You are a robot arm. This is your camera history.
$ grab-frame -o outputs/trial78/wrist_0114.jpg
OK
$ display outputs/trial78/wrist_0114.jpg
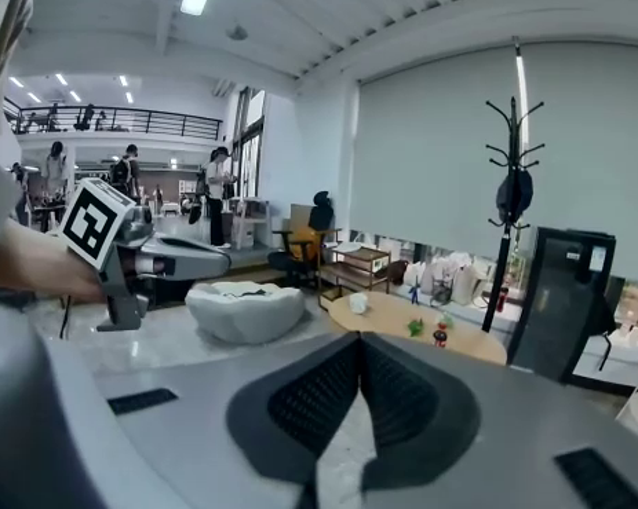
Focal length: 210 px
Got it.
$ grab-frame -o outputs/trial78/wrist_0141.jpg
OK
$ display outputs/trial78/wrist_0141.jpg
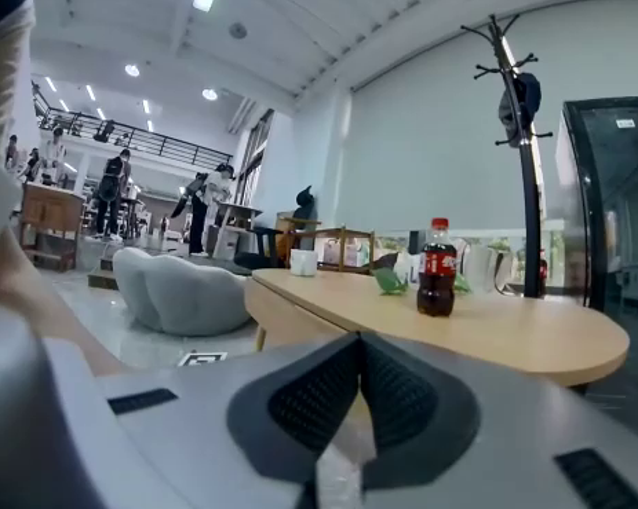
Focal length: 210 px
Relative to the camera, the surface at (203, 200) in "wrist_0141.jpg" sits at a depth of 2.8 metres.
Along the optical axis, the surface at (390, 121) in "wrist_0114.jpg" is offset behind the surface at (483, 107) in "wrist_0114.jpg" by 0.7 metres.
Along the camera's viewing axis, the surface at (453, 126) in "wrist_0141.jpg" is 1.1 metres out.
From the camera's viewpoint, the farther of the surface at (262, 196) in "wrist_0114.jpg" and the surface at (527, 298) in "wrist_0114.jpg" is the surface at (262, 196) in "wrist_0114.jpg".
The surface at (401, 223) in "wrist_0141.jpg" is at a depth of 1.5 metres.
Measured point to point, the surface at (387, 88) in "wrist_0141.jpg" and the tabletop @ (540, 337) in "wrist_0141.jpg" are 2.4 metres apart.
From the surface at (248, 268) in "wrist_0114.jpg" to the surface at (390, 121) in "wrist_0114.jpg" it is 2.7 metres.
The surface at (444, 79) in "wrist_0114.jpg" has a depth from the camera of 1.3 metres.
